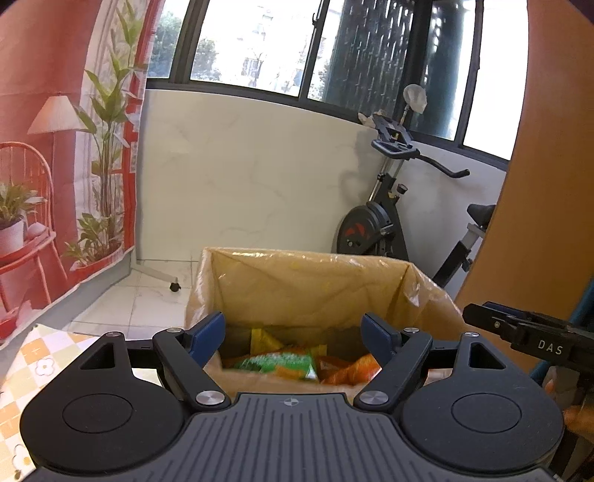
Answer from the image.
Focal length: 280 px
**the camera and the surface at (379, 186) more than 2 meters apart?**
No.

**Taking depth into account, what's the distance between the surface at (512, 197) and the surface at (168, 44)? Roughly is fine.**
1.7 meters.

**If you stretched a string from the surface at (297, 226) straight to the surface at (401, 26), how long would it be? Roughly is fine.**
1.7 meters.

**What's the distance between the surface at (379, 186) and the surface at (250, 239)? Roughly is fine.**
0.8 meters.

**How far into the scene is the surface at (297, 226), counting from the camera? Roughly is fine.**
1.7 meters.

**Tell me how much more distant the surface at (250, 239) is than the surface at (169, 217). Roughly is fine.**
0.2 meters.

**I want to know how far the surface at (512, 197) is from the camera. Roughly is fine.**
0.5 meters.

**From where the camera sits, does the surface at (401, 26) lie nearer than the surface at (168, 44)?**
No.

